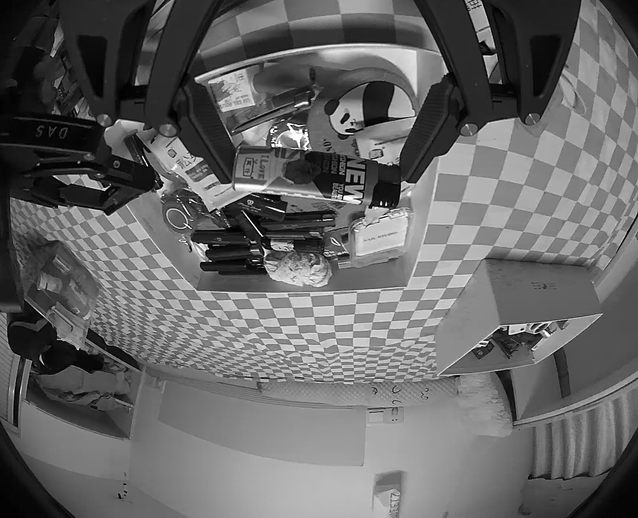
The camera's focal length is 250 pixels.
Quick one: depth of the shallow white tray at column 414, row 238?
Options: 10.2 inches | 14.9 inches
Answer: 10.2 inches
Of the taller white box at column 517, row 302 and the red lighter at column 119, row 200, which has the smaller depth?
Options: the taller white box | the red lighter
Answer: the red lighter
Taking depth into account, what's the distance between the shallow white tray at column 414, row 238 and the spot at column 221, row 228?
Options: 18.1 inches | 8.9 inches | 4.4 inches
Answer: 8.9 inches
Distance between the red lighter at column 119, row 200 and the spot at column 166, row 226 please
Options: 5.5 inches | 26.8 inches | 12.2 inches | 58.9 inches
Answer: 5.5 inches
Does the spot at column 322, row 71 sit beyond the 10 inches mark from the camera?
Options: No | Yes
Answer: No
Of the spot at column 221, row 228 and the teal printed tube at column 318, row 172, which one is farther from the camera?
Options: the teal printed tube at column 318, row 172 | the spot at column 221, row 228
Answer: the spot at column 221, row 228
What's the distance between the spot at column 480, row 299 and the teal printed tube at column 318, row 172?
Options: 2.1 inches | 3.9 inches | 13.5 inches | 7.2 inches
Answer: 13.5 inches
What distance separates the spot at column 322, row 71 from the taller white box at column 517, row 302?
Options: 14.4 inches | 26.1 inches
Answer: 14.4 inches
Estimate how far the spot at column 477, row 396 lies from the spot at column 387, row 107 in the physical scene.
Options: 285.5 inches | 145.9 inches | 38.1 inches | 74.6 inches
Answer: 38.1 inches
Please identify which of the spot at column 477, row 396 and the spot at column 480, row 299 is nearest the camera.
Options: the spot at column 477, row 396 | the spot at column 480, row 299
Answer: the spot at column 480, row 299
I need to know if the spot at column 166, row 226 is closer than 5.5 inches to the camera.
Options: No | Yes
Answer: No
